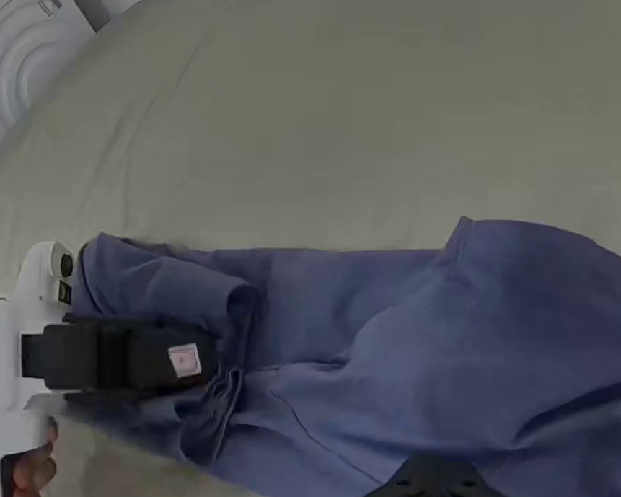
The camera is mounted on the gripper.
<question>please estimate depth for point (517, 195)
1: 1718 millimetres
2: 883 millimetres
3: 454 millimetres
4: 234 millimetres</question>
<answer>4</answer>
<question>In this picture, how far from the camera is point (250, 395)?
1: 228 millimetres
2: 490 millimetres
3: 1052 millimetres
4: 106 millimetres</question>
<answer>1</answer>
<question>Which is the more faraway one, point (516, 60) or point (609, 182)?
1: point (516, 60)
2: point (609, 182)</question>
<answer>1</answer>
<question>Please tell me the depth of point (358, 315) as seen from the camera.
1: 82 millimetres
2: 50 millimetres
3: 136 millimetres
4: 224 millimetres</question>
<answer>4</answer>
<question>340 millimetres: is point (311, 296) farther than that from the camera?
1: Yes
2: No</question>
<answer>2</answer>
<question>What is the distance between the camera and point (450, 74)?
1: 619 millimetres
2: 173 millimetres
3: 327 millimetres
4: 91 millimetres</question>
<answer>3</answer>
